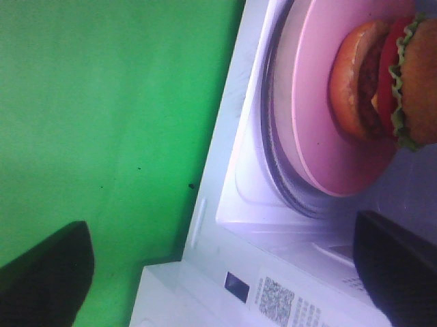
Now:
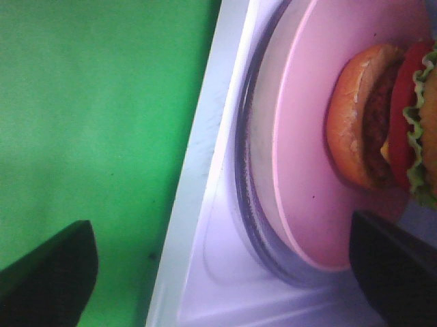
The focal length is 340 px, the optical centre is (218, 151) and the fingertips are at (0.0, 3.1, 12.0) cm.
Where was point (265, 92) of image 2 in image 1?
[286, 49]
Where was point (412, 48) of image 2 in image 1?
[396, 22]
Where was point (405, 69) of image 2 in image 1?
[391, 37]
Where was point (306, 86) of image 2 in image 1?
[315, 51]
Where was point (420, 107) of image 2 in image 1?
[402, 64]
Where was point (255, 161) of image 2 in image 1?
[277, 101]
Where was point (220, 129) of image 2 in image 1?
[250, 81]
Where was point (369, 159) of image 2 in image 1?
[362, 111]
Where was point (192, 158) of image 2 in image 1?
[227, 104]
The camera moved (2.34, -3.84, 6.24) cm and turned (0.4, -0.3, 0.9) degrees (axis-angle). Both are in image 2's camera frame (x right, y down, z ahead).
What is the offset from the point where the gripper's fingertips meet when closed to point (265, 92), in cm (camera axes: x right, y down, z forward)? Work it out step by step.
In image 1: (286, 49)
Lens distortion: small
Without the rotation = (286, 49) rotated by (-0.4, 0.3, -0.9) degrees = (286, 50)
Parallax in y = 50 - 92 = -42 px
Pixels from centre = 50 - 151 = -101 px
Depth = (focal length * move down - pixels from centre * move ahead) / parallax = (340 * (-3.84) - (-101) * 6.24) / (-42) = (-1305.6 - (-630.24)) / (-42) = -675.36 / (-42) = 16.1 cm
Right of the camera = (x - centre x) * depth / focal length = (265 - 218) * 16.1 / 340 = 2.2 cm
Down from the camera = (y - centre y) * depth / focal length = (92 - 151) * 16.1 / 340 = -2.8 cm
From the fingertips = (right, down, depth) - fingertips = (2.2, -2.8, 16.1) - (0.0, 3.1, 12.0) = (2.2, -5.9, 4.1) cm
Would closing now pinch that exact spot? no
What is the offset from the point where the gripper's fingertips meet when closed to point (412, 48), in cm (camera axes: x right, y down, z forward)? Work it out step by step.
In image 1: (396, 22)
Lens distortion: small
Without the rotation = (396, 22) rotated by (-0.4, 0.3, -0.9) degrees = (396, 22)
Parallax in y = 22 - 48 = -26 px
Pixels from centre = 22 - 151 = -129 px
Depth = (focal length * move down - pixels from centre * move ahead) / parallax = (340 * (-3.84) - (-129) * 6.24) / (-26) = (-1305.6 - (-804.96)) / (-26) = -500.64 / (-26) = 19.3 cm
Right of the camera ~ 10.8 cm
Down from the camera ~ -5.8 cm
From the fingertips = (right, down, depth) - fingertips = (10.8, -5.8, 19.3) - (0.0, 3.1, 12.0) = (10.8, -8.9, 7.3) cm
Would closing now pinch that exact spot? no
